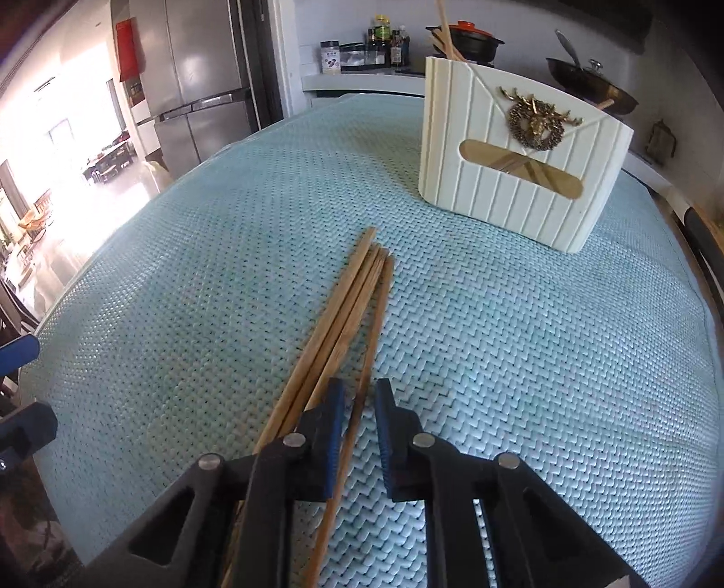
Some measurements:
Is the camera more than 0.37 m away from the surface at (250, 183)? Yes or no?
no
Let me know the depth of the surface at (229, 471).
0.064 m
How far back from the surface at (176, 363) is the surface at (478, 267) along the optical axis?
0.032 m
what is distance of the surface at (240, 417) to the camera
0.120 m
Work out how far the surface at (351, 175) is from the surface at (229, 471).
0.266 m
